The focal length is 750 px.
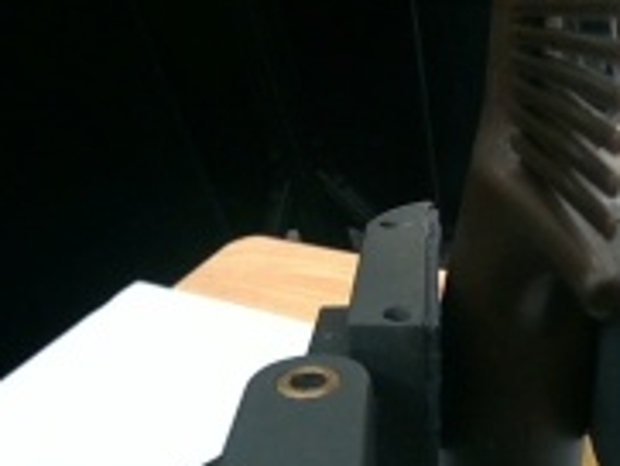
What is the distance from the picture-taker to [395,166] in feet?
4.774

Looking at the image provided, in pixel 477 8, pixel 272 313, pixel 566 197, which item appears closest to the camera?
pixel 566 197

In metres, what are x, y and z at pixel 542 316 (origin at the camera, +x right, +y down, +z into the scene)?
(0.027, 0.010, 0.082)

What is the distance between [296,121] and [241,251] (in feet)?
2.902

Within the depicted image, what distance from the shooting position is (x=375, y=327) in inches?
3.13

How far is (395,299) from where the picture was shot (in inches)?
3.32

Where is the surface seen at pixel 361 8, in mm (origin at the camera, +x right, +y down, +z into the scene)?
(92, -378, 1291)

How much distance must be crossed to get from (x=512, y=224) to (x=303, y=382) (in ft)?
0.096

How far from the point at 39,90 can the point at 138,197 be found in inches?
9.46

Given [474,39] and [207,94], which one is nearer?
[474,39]

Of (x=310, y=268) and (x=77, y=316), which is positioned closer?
(x=310, y=268)

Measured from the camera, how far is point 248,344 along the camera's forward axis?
1.586 ft

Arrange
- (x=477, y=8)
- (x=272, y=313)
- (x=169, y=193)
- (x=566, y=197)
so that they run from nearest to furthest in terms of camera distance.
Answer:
(x=566, y=197) < (x=272, y=313) < (x=477, y=8) < (x=169, y=193)

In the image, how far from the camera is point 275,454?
0.065 meters

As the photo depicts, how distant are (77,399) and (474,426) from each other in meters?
0.433

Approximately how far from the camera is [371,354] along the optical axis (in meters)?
0.080

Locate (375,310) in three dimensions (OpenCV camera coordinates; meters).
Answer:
(0.007, 0.009, 0.082)

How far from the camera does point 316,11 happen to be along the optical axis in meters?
1.346

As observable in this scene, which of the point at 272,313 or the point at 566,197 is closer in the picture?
the point at 566,197

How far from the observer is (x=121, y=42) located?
130.9 cm

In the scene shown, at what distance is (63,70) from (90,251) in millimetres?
287

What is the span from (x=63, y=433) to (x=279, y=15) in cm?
106.5

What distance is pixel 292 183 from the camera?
1547mm
